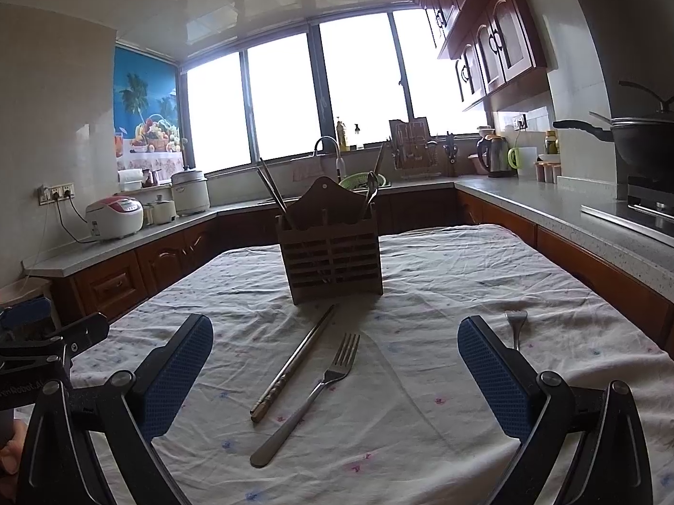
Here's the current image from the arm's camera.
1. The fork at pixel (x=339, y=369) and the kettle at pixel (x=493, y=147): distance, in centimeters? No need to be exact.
158
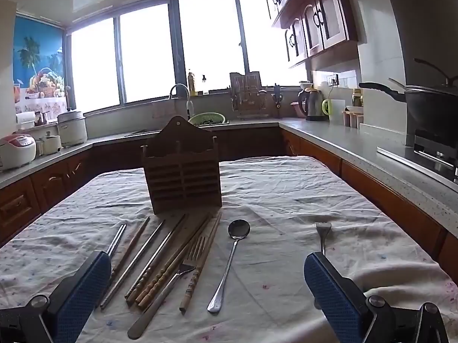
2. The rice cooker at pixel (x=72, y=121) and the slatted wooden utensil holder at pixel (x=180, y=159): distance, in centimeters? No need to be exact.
171
